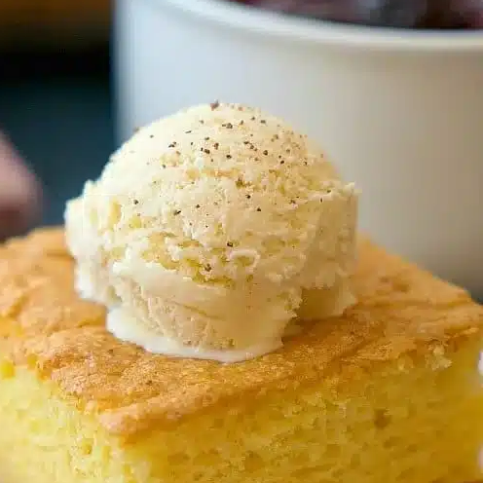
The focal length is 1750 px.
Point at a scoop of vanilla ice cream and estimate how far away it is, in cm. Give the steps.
Pixel: (213, 235)
Edge pixels: (72, 251), (354, 216)
Size in the image = sqrt((354 - 72)^2 + (251 - 216)^2) = 284 px
True size: about 4.2 cm
Distance from the camera = focal length * true size / size in the image = 1750 * 4.2 / 284 = 25.9 cm
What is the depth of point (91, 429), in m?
0.247
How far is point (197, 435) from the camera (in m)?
0.245
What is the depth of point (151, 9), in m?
0.326
